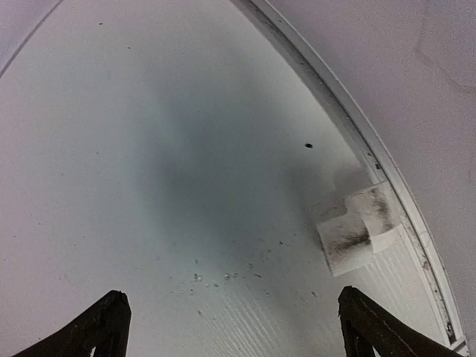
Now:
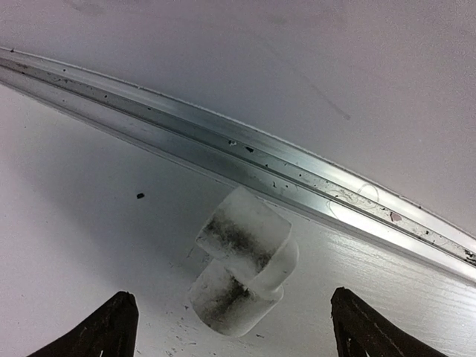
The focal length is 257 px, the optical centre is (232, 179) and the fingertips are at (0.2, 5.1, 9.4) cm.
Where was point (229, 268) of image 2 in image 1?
[364, 222]
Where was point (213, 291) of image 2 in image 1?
[346, 231]
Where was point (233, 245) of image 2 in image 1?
[378, 208]
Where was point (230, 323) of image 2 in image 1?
[343, 259]
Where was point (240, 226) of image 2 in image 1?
[386, 201]
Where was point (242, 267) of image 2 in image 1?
[373, 225]
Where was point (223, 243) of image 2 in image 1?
[373, 204]
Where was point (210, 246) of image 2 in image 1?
[363, 202]
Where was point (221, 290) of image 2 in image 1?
[353, 233]
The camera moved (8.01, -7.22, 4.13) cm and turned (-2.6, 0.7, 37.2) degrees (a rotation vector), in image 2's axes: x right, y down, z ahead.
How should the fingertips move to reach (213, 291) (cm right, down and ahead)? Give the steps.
In image 1: (346, 231)
Lens distortion: too large to triangulate
Depth by eye: about 10.6 cm
Right of the camera: about -0.9 cm
Down from the camera: about 5.0 cm
Offset = (right, down, depth) - fingertips = (-0.9, 5.0, 10.6) - (0.2, 5.1, 9.4) = (-1.1, -0.1, 1.2) cm
Would the fingertips close on that exact spot? maybe
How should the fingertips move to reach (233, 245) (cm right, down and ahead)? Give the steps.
In image 1: (378, 208)
Lens distortion: too large to triangulate
Depth by eye: about 10.1 cm
Right of the camera = (x - centre x) * depth / focal length = (233 - 232) * 10.1 / 257 = 0.0 cm
Down from the camera = (y - centre y) * depth / focal length = (245 - 179) * 10.1 / 257 = 2.6 cm
Offset = (right, down, depth) - fingertips = (0.0, 2.6, 10.1) - (0.2, 5.1, 9.4) = (-0.2, -2.5, 0.7) cm
Would the fingertips close on that exact spot? no
